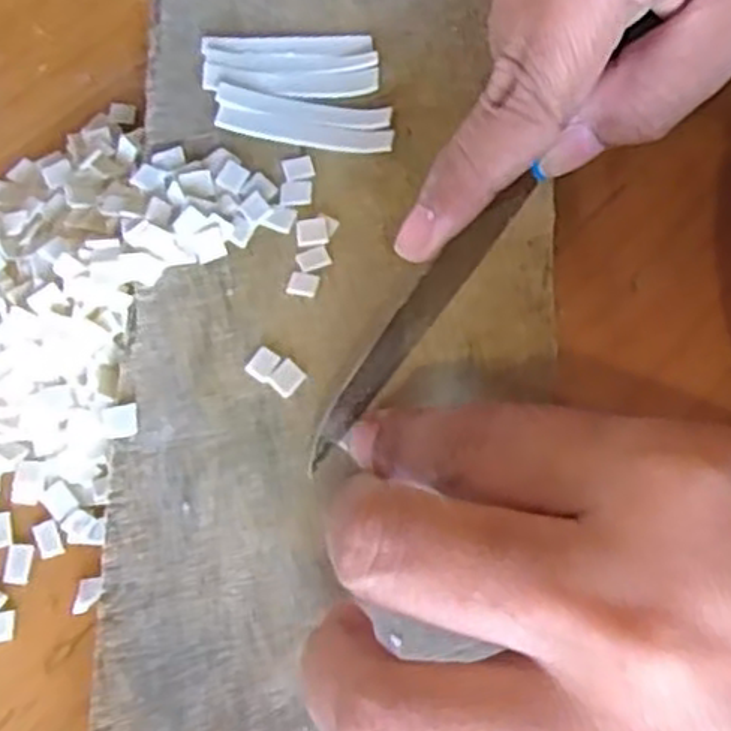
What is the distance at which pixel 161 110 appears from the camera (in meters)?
0.25

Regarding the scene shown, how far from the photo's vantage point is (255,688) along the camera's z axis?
0.20 meters

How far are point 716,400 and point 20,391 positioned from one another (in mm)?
162

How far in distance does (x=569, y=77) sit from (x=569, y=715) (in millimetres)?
121

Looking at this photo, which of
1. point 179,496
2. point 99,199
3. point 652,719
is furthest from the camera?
point 99,199

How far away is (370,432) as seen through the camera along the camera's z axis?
8.00 inches

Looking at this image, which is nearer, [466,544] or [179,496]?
[466,544]

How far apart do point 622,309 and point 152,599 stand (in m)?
0.12

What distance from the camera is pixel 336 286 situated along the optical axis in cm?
22.8

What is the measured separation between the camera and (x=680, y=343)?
22.2cm

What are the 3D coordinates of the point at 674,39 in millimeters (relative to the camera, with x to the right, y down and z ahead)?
(66, -70, 189)

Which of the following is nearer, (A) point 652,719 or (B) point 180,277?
(A) point 652,719

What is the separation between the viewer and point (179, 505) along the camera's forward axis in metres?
0.21

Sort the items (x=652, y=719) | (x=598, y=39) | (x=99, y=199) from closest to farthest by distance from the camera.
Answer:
(x=652, y=719)
(x=598, y=39)
(x=99, y=199)

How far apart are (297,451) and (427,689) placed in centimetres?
8.0

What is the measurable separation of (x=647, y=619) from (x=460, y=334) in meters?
0.10

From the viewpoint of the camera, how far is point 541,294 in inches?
8.65

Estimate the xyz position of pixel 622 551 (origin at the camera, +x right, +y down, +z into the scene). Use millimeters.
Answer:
(37, 27, 133)

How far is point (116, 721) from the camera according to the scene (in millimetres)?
196

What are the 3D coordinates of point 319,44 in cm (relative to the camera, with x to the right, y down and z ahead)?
(-1.1, -8.6, 25.2)

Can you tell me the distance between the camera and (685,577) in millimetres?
128

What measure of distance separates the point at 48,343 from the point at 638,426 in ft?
0.47

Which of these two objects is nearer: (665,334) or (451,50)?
(665,334)
